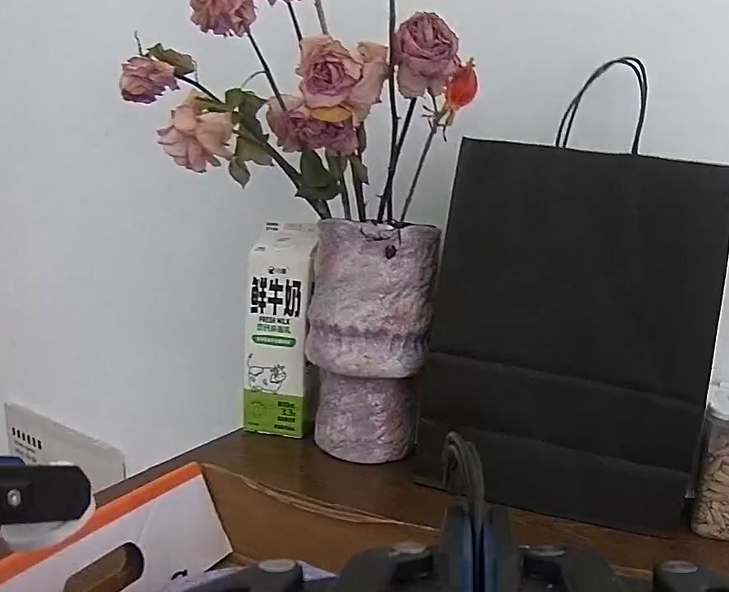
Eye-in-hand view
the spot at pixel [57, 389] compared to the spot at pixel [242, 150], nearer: The spot at pixel [242, 150].
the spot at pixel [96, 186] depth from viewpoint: 93.8 centimetres.
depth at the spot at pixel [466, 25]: 63.3 centimetres.
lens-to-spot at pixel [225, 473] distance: 39.6 centimetres.
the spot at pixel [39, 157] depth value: 102.3 centimetres.
